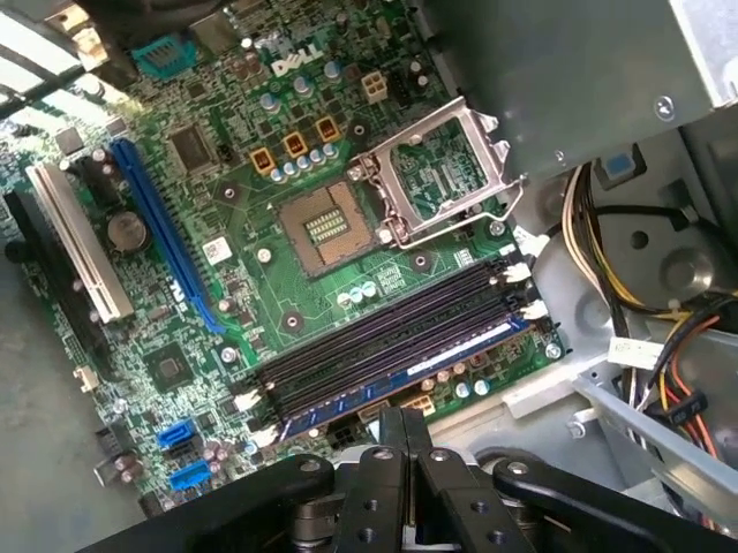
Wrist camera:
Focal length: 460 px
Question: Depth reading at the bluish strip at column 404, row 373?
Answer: Approximately 22.1 cm.

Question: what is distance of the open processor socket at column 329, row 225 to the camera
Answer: Approximately 23.7 cm.

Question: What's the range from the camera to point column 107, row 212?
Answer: Approximately 23.7 cm.

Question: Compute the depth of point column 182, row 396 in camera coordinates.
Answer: Approximately 24.6 cm.

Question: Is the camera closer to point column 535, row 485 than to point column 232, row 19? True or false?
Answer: True.

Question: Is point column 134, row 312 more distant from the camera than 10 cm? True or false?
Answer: True.

